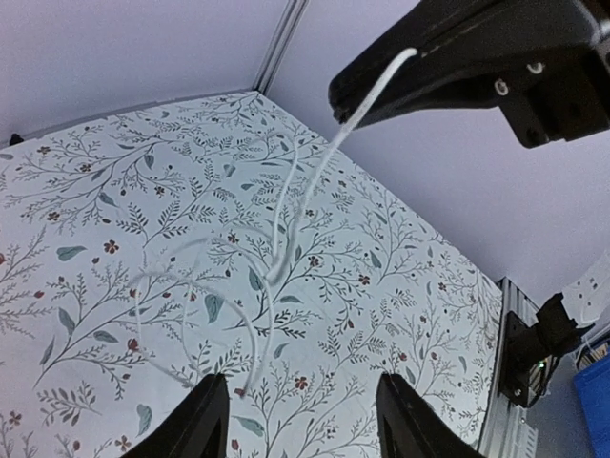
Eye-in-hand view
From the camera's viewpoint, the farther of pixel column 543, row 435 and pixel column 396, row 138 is pixel column 396, row 138.
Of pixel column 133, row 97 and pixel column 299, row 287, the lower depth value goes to pixel column 299, row 287.
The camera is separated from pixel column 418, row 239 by twenty-two inches.
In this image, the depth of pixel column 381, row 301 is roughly sixteen inches.
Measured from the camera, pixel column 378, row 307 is sixteen inches away.
